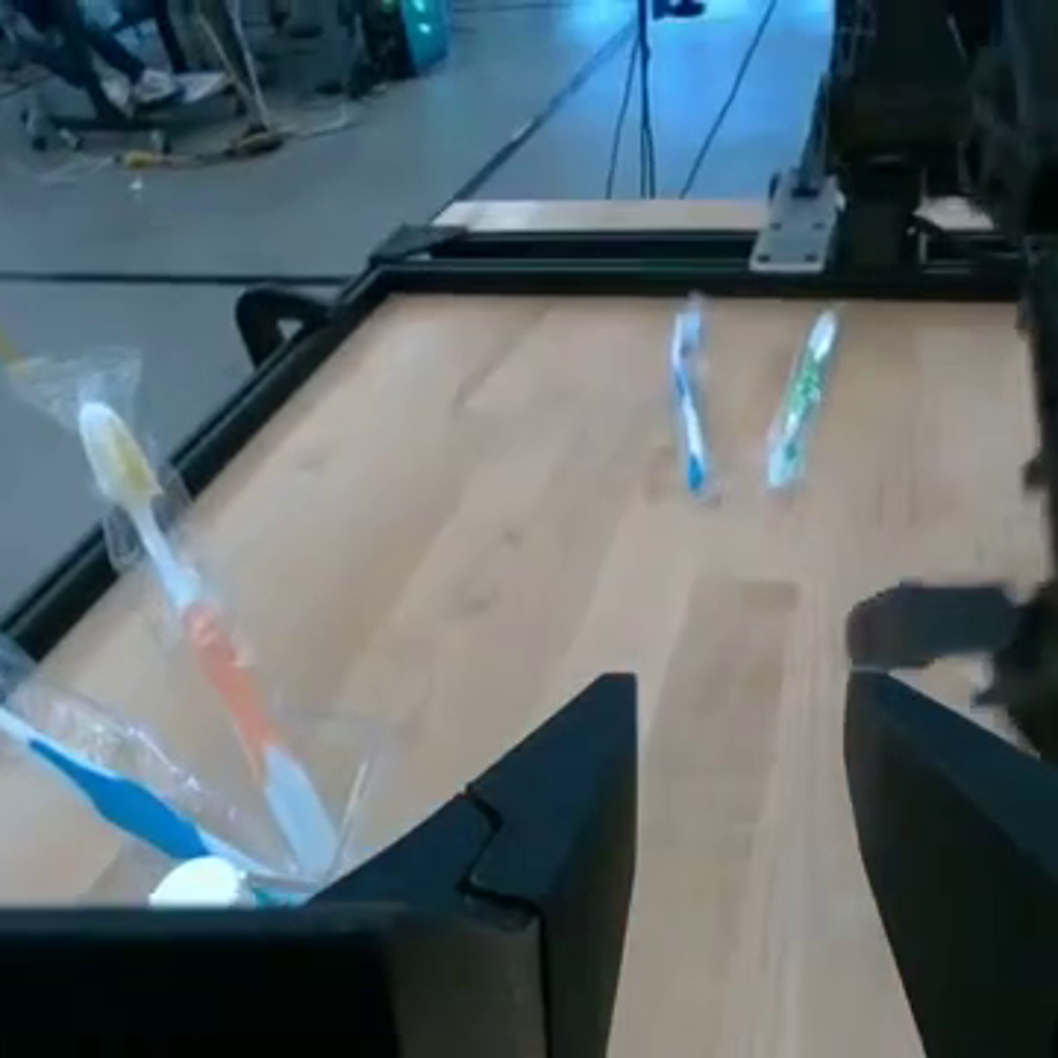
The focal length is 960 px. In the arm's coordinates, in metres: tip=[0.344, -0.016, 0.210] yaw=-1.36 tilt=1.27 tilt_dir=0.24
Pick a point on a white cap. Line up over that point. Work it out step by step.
White cap: pixel (207, 883)
Going straight down, the gripper lands: below the picture
Gap right in the picture: about -0.130 m
Gap up in the picture: about 0.060 m
Picture right, in the arm's axes = (cos(yaw), sin(yaw)) = (cos(-1.36), sin(-1.36)) = (0.209, -0.978)
Picture up, in the arm's axes = (-sin(yaw), cos(yaw)) = (0.978, 0.209)
Move = gap right * picture right + gap up * picture up = -0.130 * (0.209, -0.978) + 0.060 * (0.978, 0.209) = (0.032, 0.140) m
Target = tip + move = (0.344, -0.016) + (0.032, 0.140) = (0.376, 0.124) m
Distance to move = sqrt(0.032^2 + 0.140^2) = 0.144 m
Lined up before moving (within 0.02 m)? 0.144 >= 0.02, so no
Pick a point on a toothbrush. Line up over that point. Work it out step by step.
Toothbrush: pixel (121, 468)
Going straight down, the gripper lands: below the picture
Gap right in the picture: about -0.163 m
Gap up in the picture: about 0.146 m
Picture right, in the arm's axes = (cos(yaw), sin(yaw)) = (cos(-1.36), sin(-1.36)) = (0.209, -0.978)
Picture up, in the arm's axes = (-sin(yaw), cos(yaw)) = (0.978, 0.209)
Move = gap right * picture right + gap up * picture up = -0.163 * (0.209, -0.978) + 0.146 * (0.978, 0.209) = (0.109, 0.190) m
Target = tip + move = (0.344, -0.016) + (0.109, 0.190) = (0.453, 0.174) m
Distance to move = sqrt(0.109^2 + 0.190^2) = 0.219 m
Lined up before moving (within 0.02 m)? 0.219 >= 0.02, so no
